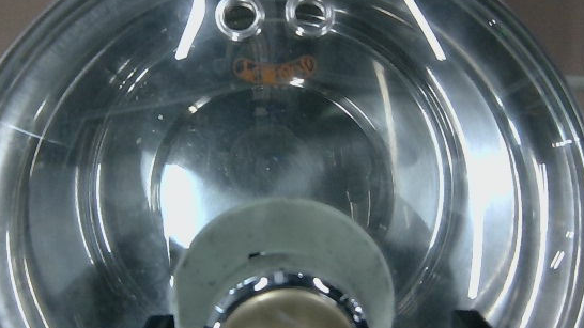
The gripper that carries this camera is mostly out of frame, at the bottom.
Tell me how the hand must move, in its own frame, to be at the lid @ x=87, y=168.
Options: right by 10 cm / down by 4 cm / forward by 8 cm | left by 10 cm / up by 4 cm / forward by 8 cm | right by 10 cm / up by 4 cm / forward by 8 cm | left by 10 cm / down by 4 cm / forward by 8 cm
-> left by 10 cm / up by 4 cm / forward by 8 cm
